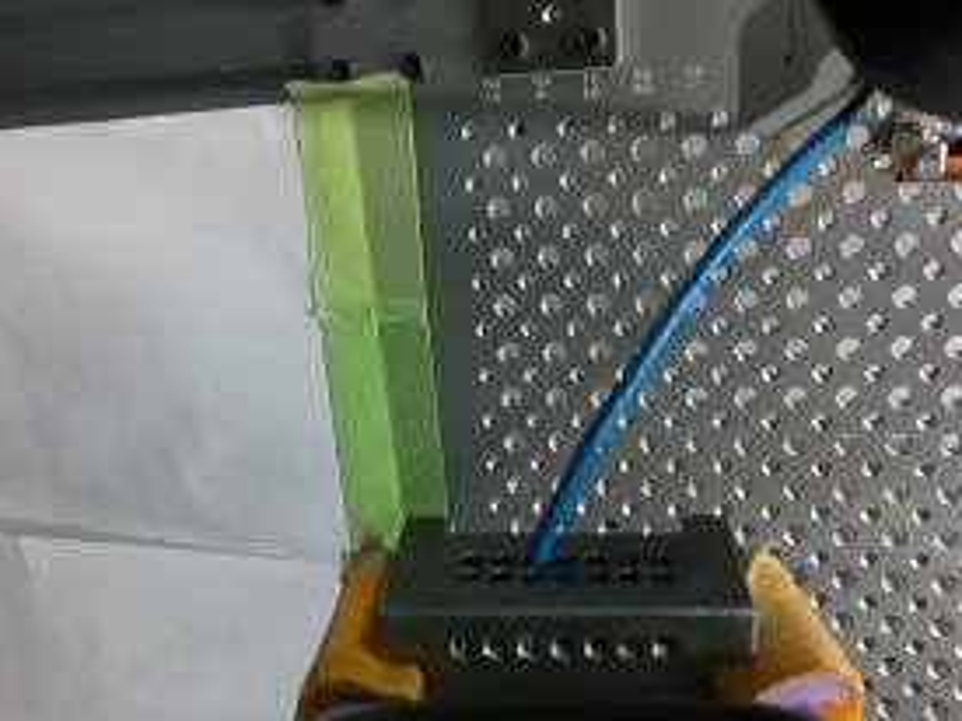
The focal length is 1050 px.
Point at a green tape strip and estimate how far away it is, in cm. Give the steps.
Pixel: (355, 117)
Edges: (318, 317), (426, 303)
Span in the image = √((426 - 318)² + (317 - 303)²) = 109 px
Real span ≈ 4.9 cm
Depth = focal length × real span / span in the image = 1050 × 4.9 / 109 = 47.2 cm
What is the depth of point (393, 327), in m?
0.455
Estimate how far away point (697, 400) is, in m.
0.442
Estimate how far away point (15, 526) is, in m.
0.541
